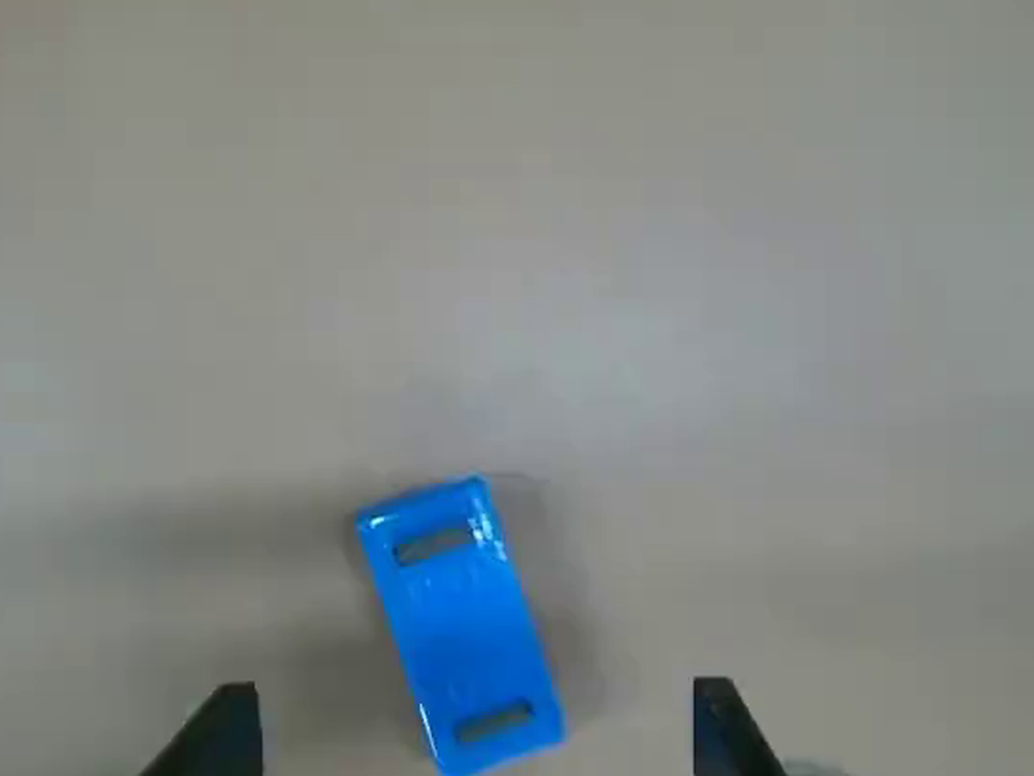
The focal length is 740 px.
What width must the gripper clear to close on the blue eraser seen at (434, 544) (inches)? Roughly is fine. 2
